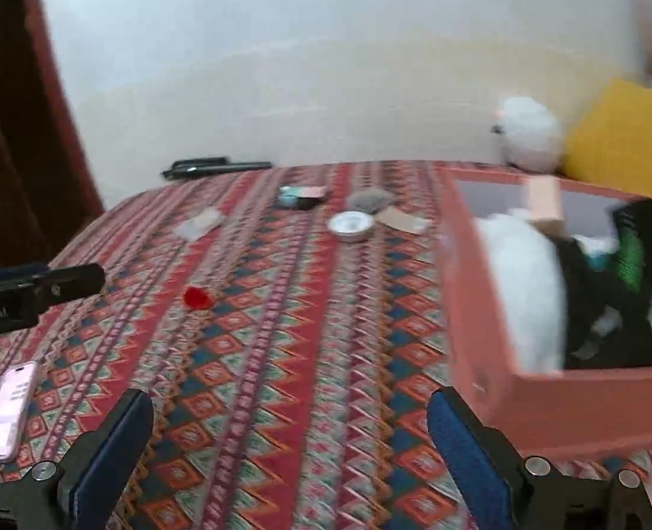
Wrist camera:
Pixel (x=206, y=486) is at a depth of 27cm.
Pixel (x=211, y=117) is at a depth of 93cm.
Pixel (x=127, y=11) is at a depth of 75cm.
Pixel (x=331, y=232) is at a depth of 61cm.
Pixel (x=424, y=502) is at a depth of 25cm.
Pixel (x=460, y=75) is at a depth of 79cm.
